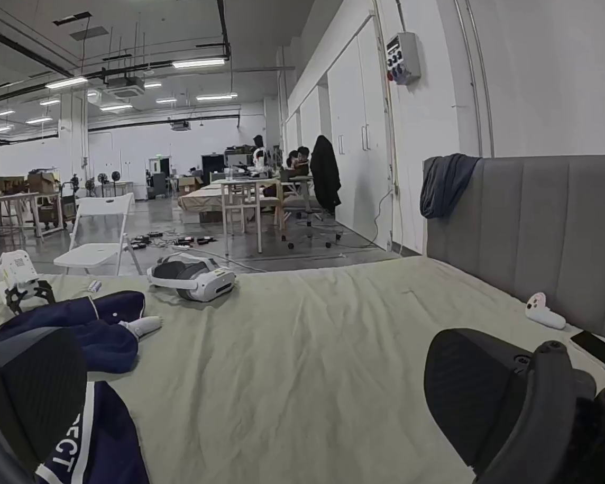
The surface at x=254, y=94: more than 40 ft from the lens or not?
No
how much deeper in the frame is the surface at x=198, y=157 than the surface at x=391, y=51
Close to 11.6 ft.
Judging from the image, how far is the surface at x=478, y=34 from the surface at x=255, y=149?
About 15.2 ft apart.
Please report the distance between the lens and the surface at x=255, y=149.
Around 18.4 ft.
